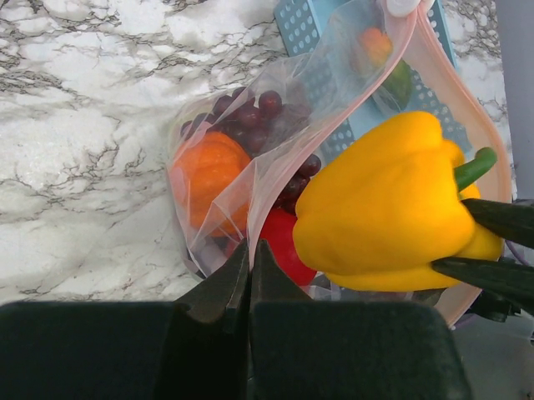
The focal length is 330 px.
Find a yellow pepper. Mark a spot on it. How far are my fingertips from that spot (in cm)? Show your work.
Where the fingertips would meet: at (254, 245), depth: about 14.9 cm
Yellow pepper: at (382, 212), depth: about 12.0 cm
Ahead = object depth - fingertip depth = 12.0 - 14.9 = -2.9 cm
Right of the fingertips: about 4.8 cm
Down from the fingertips: about -1.6 cm
Distance = sqrt(ahead^2 + right^2 + down^2) = sqrt((-2.9)^2 + 4.8^2 + (-1.6)^2) = 5.8 cm
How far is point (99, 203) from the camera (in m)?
0.342
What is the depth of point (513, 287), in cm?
11.3
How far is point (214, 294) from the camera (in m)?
0.083
